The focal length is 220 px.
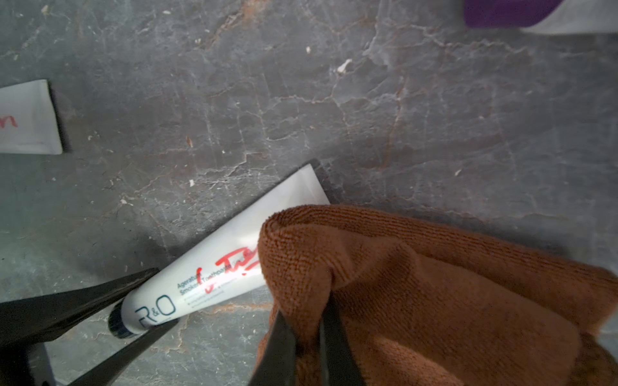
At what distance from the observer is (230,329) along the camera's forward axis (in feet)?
0.53

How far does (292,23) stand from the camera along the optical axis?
10.9 centimetres

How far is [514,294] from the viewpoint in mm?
95

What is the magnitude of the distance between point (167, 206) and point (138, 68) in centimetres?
8.4

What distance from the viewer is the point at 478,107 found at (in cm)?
9.8

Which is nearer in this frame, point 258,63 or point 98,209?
point 258,63

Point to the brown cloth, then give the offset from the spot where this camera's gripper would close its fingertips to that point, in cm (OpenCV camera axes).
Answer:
(452, 300), offset (6.0, -0.7, -0.6)

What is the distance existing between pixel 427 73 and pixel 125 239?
226mm

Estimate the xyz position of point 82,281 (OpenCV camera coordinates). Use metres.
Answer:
(-0.199, 0.078, 0.194)

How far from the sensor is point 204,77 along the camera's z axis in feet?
0.41

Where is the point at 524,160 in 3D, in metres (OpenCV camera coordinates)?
(0.100, -0.012, 0.098)

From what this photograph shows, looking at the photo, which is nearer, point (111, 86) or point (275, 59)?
point (275, 59)

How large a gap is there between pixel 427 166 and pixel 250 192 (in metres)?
0.10

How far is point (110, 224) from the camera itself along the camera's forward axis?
17.0 cm

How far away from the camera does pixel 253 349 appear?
0.16m

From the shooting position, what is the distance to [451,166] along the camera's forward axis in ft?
0.34

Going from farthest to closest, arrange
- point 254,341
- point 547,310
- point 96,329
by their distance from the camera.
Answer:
point 96,329
point 254,341
point 547,310

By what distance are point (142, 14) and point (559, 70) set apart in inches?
8.31
